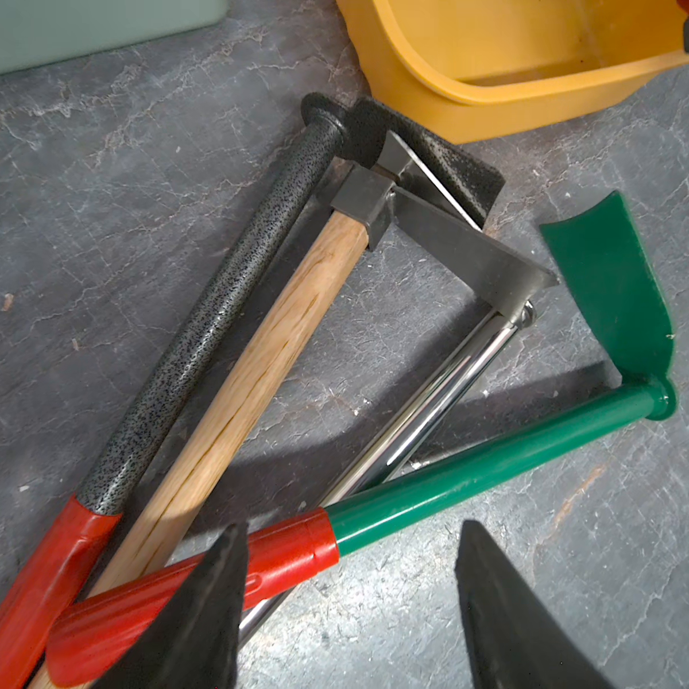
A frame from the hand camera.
What's the distance to the speckled black shaft at <107, 486> from the camera position (inches)?
Answer:
7.0
How far should the end effector advance along its axis to be level with the green shaft at <371, 515> (inches)?
Answer:
2.6
Is the speckled black shaft at <107, 486> on the left or right of the gripper as seen in the photo?
Answer:
left
Do I correct left or right to get aligned with the green shaft at <371, 515>?
Answer:
right
